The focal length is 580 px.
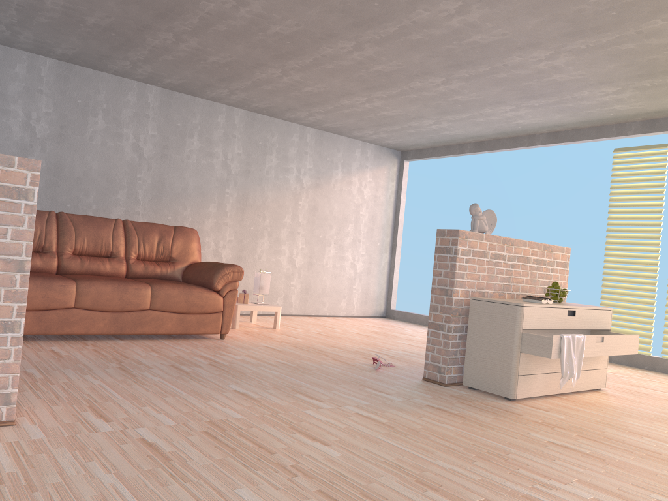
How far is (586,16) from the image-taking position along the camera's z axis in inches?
145

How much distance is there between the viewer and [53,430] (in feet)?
7.44

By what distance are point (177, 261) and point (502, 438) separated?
141 inches

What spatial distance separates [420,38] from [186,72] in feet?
8.20

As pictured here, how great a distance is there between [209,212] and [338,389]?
149 inches

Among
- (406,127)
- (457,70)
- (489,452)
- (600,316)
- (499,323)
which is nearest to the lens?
(489,452)

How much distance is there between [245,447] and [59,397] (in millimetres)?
1056

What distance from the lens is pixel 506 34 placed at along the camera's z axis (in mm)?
4074

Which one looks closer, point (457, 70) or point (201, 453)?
point (201, 453)

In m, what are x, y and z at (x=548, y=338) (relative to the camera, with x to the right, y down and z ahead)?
(1.29, 0.52, 3.46)

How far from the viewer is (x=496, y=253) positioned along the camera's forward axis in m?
4.15

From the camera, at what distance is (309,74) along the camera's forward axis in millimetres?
5385

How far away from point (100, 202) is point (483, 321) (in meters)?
4.14

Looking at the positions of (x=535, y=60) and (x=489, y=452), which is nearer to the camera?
(x=489, y=452)

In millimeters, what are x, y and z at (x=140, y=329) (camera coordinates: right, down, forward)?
(-1511, 614, 4520)

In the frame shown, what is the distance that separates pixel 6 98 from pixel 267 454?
478 cm

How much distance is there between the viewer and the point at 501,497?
6.63 ft

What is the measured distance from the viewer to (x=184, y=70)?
5.60 m

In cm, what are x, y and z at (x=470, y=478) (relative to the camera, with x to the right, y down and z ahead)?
(51, 86, 218)

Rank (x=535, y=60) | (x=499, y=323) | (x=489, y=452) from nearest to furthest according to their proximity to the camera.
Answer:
(x=489, y=452), (x=499, y=323), (x=535, y=60)

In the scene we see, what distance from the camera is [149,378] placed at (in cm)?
330

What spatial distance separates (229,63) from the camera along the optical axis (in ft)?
17.3

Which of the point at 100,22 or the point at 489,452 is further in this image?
the point at 100,22
